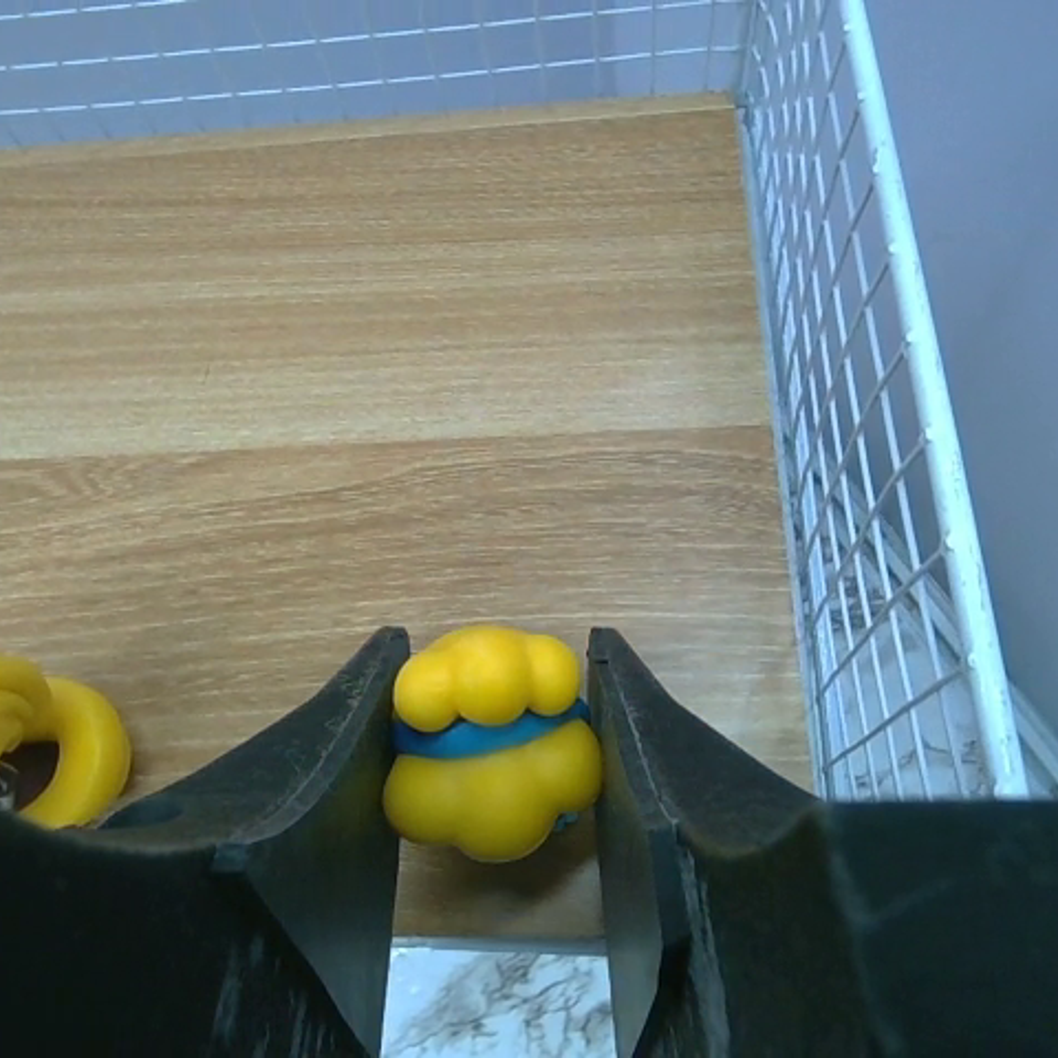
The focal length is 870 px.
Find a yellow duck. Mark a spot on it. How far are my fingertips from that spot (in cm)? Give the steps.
Where the fingertips would meet: at (502, 648), depth ≈ 14.9 cm
Yellow duck: at (494, 770), depth ≈ 10.5 cm
Forward = object depth − fingertip depth = 10.5 − 14.9 = -4.4 cm
Right of the fingertips ≈ 0.1 cm
Down from the fingertips ≈ 0.9 cm
Straight-line distance = √(forward² + right² + down²) = √((-4.4)² + 0.1² + 0.9²) = 4.5 cm
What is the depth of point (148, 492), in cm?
18.2
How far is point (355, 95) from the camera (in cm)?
21.4
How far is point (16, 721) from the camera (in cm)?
13.0
